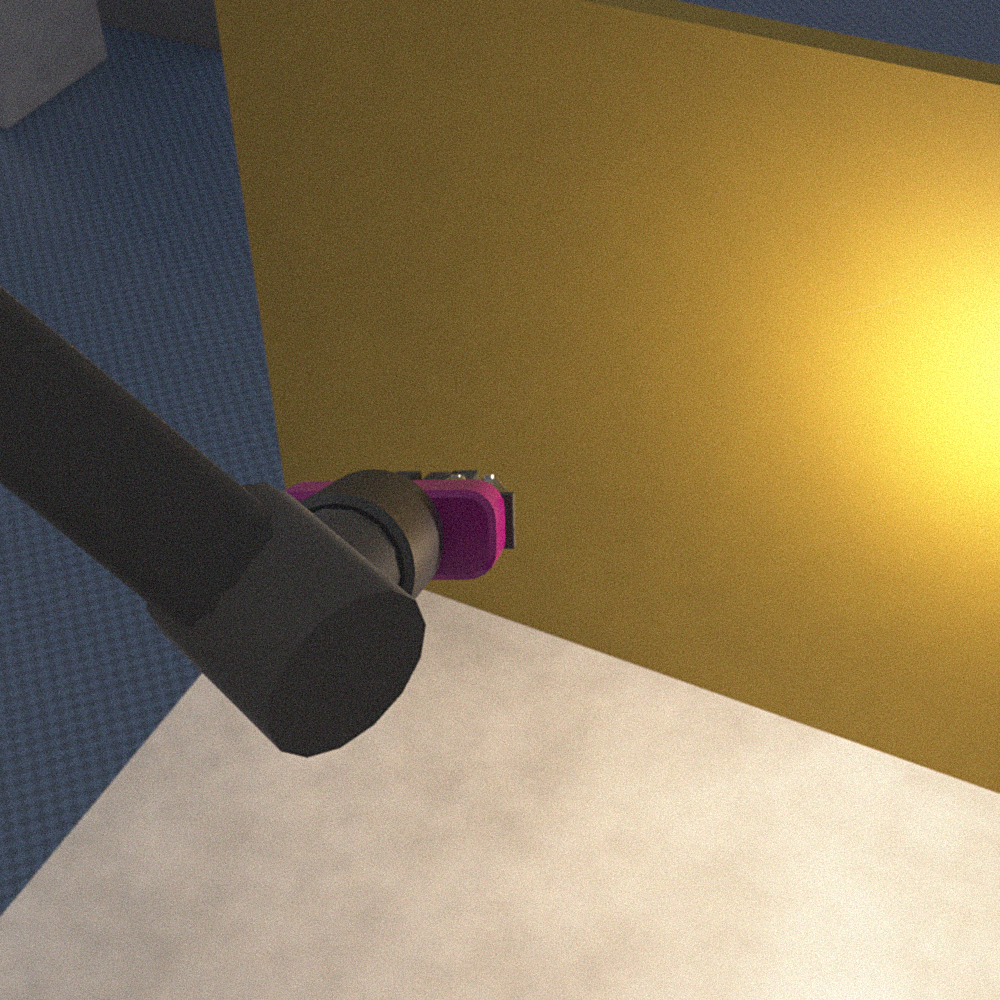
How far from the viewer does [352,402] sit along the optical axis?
3.589 feet

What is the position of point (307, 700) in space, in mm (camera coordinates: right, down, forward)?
(-55, 57, 449)

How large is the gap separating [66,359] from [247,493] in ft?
0.211

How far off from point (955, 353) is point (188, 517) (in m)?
0.525

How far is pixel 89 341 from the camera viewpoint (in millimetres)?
2669

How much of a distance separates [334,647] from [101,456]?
0.085 m

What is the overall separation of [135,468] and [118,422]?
0.015 meters

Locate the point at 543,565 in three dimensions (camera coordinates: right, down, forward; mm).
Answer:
(31, 46, 1110)

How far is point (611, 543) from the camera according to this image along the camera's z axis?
41.89 inches

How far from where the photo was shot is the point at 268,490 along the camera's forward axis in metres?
0.481

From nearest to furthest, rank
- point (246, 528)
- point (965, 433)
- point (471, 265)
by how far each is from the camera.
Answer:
point (246, 528) → point (965, 433) → point (471, 265)

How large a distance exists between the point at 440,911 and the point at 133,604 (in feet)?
4.347

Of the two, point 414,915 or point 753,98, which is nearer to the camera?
point 753,98

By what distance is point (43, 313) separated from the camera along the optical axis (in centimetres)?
273.0

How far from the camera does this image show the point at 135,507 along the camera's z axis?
447 millimetres

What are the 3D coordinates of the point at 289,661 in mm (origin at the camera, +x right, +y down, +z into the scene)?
(-58, 44, 434)

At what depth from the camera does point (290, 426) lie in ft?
3.744

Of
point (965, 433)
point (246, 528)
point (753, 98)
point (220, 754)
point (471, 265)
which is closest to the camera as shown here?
point (246, 528)

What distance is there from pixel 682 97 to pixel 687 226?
3.05 inches

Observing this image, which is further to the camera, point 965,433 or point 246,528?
point 965,433

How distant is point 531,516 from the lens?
42.66 inches

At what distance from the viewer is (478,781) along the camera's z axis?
105.9 centimetres
